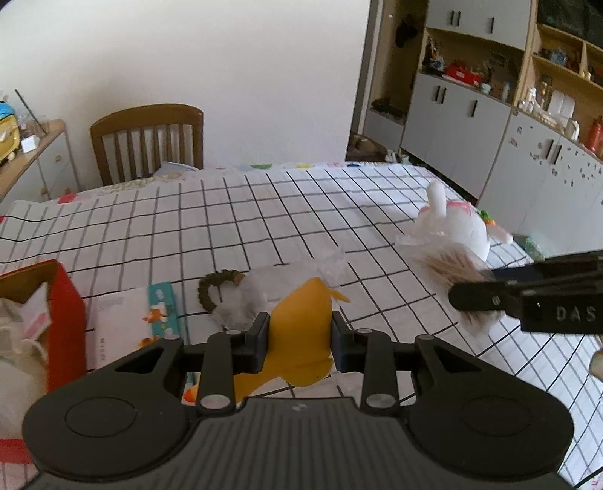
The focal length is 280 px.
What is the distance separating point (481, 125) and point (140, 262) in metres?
2.257

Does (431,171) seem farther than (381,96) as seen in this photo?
No

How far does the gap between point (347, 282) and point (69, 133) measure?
45.50 inches

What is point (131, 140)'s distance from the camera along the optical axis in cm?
87.6

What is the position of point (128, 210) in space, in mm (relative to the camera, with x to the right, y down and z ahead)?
(-258, -62, 372)

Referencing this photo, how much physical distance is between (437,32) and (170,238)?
2.687 meters

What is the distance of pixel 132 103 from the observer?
82.0cm

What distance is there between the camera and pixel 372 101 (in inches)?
107.68

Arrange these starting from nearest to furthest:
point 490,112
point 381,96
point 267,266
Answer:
point 267,266, point 490,112, point 381,96

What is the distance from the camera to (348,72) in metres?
1.086

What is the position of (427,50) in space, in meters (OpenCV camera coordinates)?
(1.169, -1.812, 1.866)

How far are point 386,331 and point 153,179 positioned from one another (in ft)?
1.458

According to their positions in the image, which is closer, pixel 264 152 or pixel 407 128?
pixel 264 152

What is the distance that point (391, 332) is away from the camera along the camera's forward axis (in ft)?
0.865

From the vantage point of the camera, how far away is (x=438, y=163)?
214.0 cm

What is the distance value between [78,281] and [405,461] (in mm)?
362

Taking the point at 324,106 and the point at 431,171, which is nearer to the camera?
the point at 324,106

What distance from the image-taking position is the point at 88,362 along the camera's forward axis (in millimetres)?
195

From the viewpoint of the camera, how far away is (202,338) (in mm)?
240

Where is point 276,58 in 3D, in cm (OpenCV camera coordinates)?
(-8.8, -77.1, 93.9)

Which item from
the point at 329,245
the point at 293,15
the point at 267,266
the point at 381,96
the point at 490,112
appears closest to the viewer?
the point at 267,266

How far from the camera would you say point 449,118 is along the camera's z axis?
187.7 cm

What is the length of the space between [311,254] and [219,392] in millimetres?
284
